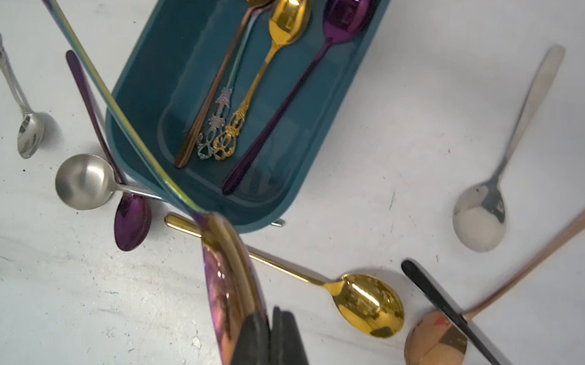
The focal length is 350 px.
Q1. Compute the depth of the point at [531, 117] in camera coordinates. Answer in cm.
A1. 28.8

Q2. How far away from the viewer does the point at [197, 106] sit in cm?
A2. 32.0

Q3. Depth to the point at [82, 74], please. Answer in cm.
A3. 33.8

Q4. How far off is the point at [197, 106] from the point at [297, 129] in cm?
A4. 9.8

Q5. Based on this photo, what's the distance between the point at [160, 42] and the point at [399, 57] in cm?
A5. 20.5

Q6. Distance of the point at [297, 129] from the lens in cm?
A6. 30.8

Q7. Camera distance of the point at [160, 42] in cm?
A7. 27.6

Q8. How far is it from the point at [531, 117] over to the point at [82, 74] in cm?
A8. 41.2

